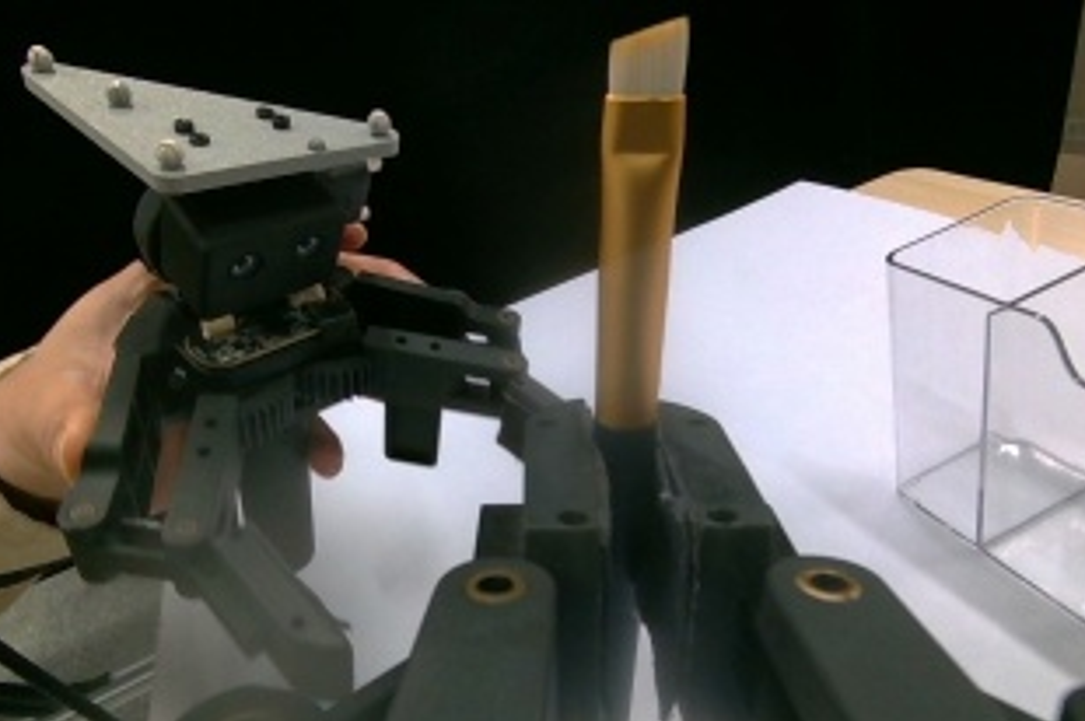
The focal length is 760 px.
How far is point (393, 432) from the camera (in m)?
0.237
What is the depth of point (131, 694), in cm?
132.4
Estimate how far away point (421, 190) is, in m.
0.878
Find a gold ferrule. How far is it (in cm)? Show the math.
Position in the image: (638, 124)
Opposite edges: (627, 429), (644, 100)
Size in pixels = sqrt((644 - 627)^2 + (429 - 100)^2) = 329 px
Physical size: about 3.7 cm
Depth = focal length * physical size / size in pixels = 760 * 3.7 / 329 = 8.5 cm
